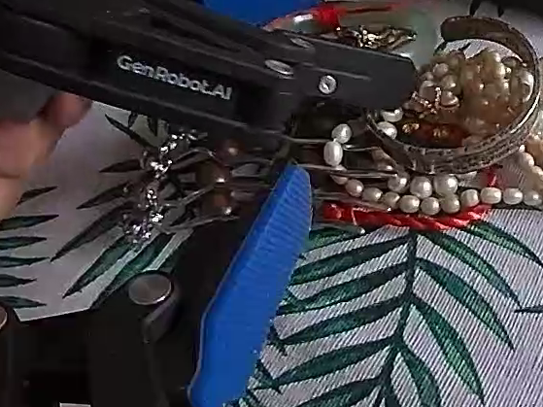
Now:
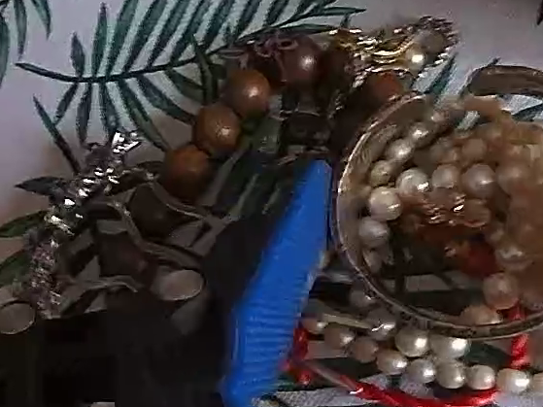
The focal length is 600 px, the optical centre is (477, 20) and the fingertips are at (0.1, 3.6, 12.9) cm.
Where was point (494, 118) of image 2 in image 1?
[453, 56]
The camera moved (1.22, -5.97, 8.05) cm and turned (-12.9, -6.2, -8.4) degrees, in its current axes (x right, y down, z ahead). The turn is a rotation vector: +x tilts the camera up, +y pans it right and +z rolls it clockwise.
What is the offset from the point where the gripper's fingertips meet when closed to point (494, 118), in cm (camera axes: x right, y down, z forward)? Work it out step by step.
Match in image 1: (453, 56)
Lens distortion: small
Corrected for the turn = (453, 56) rotated by (12.9, 6.2, 8.4) degrees = (523, -79)
Disparity in y = -79 - 118 = -197 px
Pixels from centre = -79 - 20 = -99 px
Depth = (focal length · move down - pixels from centre · move ahead) / disparity = (600 · (-5.97) - (-99) · 8.05) / (-197) = (-3582 - (-796.95)) / (-197) = -2785.05 / (-197) = 14.1 cm
Right of the camera = (x - centre x) · depth / focal length = (494 - 477) · 14.1 / 600 = 0.4 cm
Down from the camera = (y - centre y) · depth / focal length = (118 - 20) · 14.1 / 600 = 2.3 cm
From the fingertips = (right, down, depth) - fingertips = (0.4, 2.3, 14.1) - (0.1, 3.6, 12.9) = (0.3, -1.3, 1.2) cm
Between the fingers? maybe
